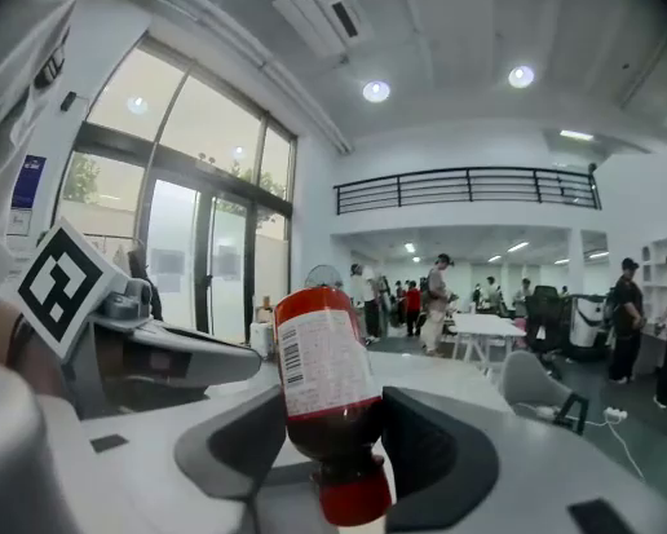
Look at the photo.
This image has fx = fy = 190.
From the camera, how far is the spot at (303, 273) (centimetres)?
380.1
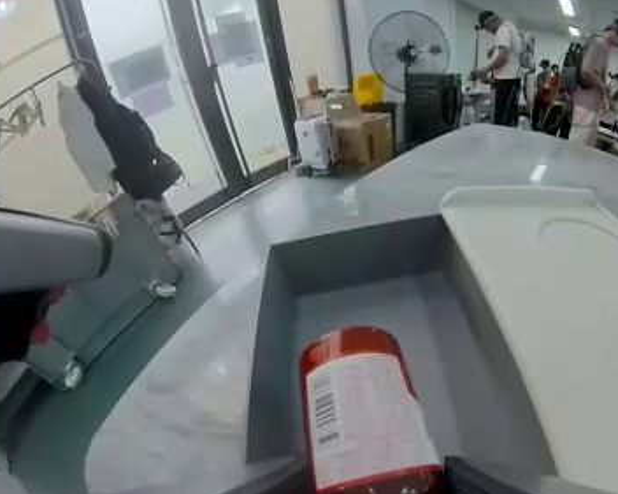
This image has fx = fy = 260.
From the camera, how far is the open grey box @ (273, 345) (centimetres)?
16.5
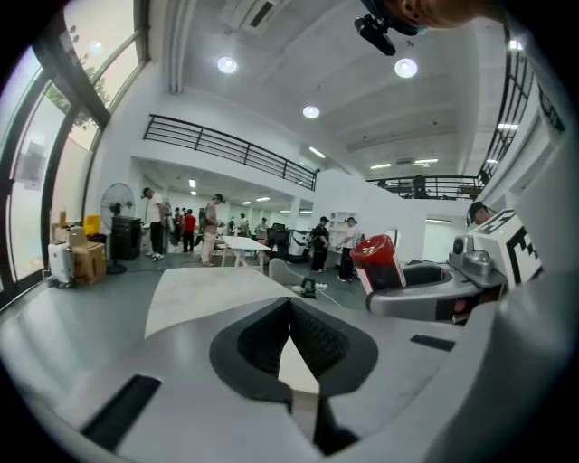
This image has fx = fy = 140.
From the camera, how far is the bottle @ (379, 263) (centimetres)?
11.1
